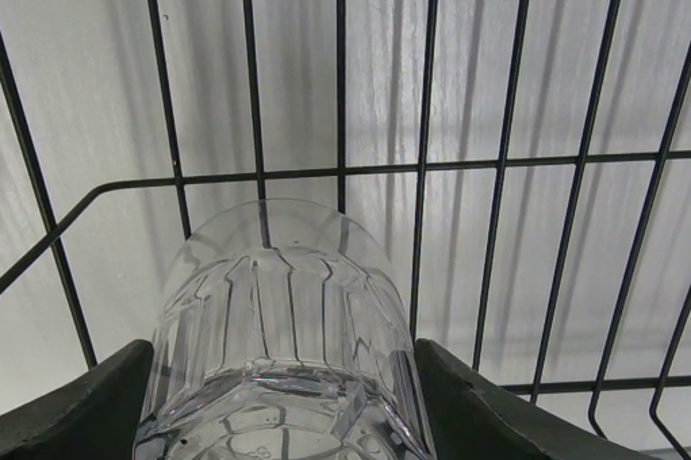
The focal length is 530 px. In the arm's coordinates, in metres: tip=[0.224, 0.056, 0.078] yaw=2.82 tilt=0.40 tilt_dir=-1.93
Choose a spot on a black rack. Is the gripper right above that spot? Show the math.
Black rack: pixel (664, 154)
Where the gripper would land: (285, 349)
Gap right in the picture ≈ 0.138 m
Gap up in the picture ≈ 0.041 m
Picture right, in the arm's axes = (cos(yaw), sin(yaw)) = (cos(2.82), sin(2.82)) = (-0.949, 0.316)
Picture up, in the arm's axes = (-sin(yaw), cos(yaw)) = (-0.316, -0.949)
Move = gap right · picture right + gap up · picture up = 0.138 · (-0.949, 0.316) + 0.041 · (-0.316, -0.949) = (-0.144, 0.005) m
Goal = tip + move = (0.224, 0.056) + (-0.144, 0.005) = (0.080, 0.061) m
Distance to move = √((-0.144)² + 0.005²) = 0.144 m
Lined up (within 0.02 m)? 0.144 ≥ 0.02, so no
